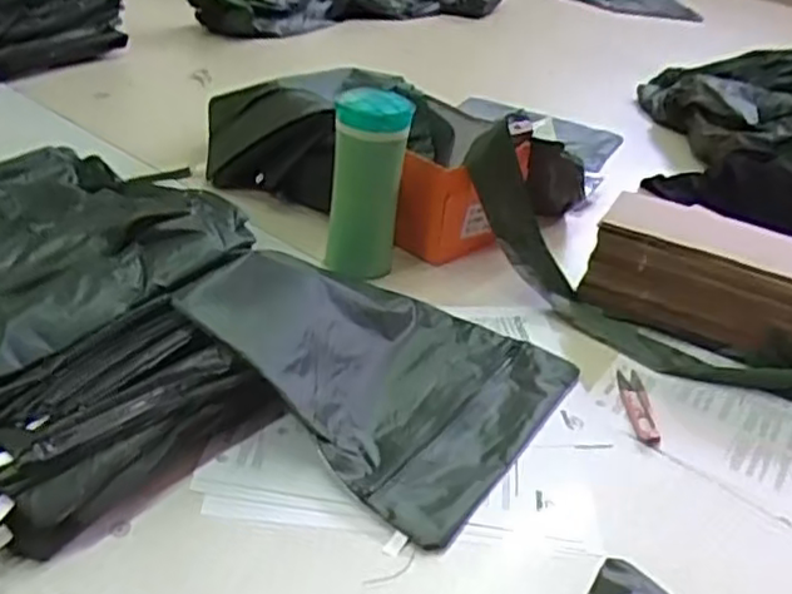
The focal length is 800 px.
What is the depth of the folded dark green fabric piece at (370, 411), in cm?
67.7
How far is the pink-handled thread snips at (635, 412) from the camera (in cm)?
71.0
